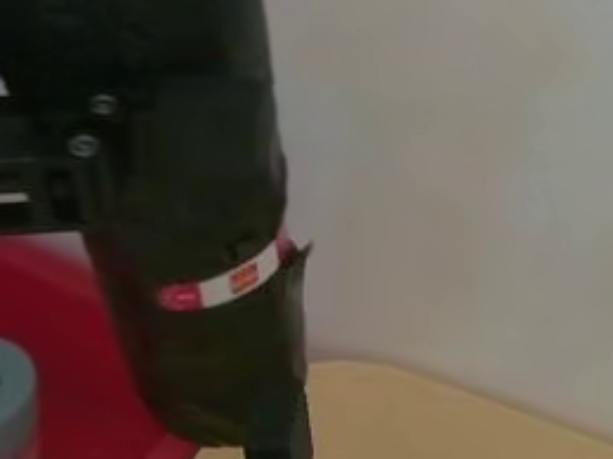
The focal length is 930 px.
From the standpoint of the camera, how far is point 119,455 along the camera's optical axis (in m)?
0.41

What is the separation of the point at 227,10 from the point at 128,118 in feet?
0.08

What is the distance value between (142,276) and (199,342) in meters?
0.03

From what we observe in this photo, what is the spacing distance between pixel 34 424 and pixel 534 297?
187mm

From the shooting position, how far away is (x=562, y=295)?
34.1 cm

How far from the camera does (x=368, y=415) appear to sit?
15.07 inches

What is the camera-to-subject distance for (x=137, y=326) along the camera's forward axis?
0.709 feet

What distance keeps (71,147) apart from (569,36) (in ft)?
0.63

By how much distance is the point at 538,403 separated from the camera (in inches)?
14.64

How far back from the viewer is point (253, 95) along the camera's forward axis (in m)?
0.17

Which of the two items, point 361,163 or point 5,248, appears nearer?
point 361,163

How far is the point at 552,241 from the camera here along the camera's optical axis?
0.33 metres

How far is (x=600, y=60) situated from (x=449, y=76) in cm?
5.5

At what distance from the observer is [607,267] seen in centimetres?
32.6

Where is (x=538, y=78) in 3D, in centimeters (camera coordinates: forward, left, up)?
(30.6, -7.9, 5.1)

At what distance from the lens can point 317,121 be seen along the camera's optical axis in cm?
35.7

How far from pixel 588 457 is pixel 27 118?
0.882 feet

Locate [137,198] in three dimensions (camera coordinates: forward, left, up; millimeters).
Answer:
(173, 29, 6)

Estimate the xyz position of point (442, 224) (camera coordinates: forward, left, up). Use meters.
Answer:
(0.353, -0.052, 0.002)
